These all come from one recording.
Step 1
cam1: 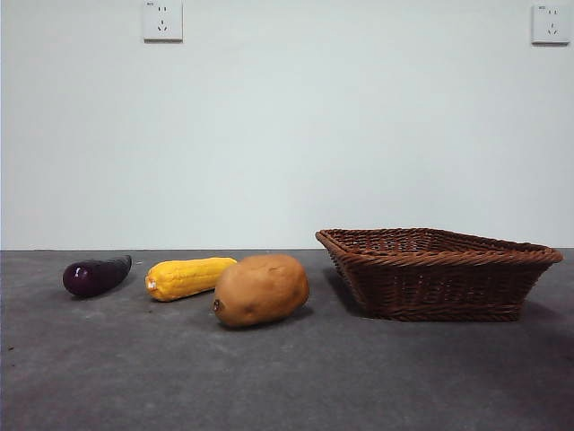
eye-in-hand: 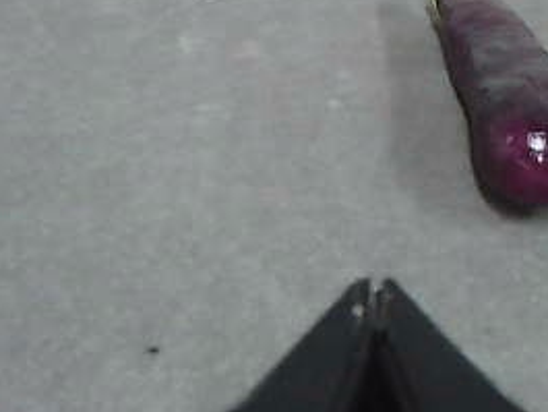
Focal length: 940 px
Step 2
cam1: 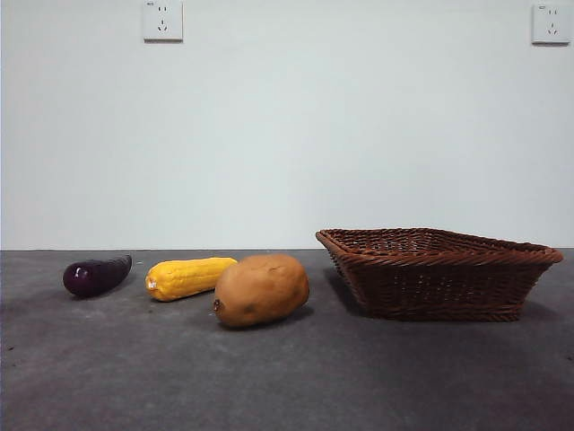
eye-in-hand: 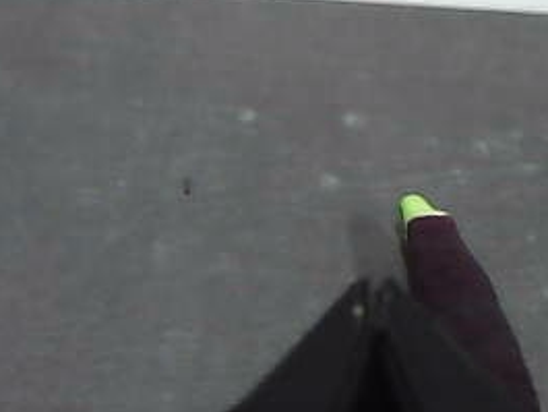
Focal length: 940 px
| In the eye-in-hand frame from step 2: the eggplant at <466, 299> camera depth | 38.7 centimetres |
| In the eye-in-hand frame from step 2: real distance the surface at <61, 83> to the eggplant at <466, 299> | 31.8 centimetres |
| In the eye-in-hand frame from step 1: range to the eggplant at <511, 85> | 32.3 centimetres |
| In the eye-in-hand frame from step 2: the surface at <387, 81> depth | 62.1 centimetres |
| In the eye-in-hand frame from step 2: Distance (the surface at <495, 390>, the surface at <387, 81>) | 53.7 centimetres |
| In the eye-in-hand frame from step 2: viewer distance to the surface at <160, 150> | 53.8 centimetres |
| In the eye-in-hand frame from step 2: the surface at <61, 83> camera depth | 59.5 centimetres |
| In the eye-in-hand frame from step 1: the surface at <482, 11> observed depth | 38.2 centimetres |
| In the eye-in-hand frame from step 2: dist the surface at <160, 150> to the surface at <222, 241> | 9.2 centimetres |
